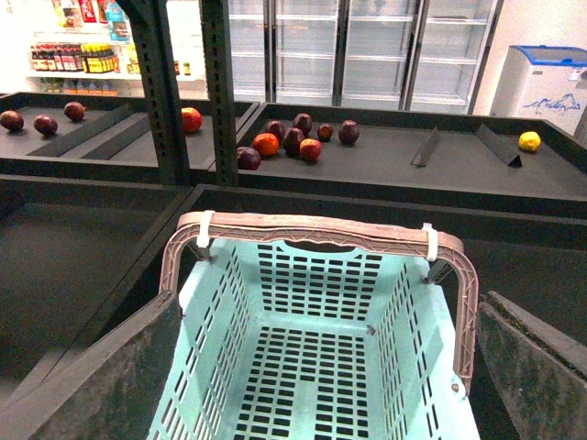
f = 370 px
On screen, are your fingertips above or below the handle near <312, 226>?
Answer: below
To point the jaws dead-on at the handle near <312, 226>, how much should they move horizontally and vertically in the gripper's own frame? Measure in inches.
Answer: right by 0.3; down by 3.9
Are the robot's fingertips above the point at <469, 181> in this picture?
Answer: no
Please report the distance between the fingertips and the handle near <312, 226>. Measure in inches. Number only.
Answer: 9.1
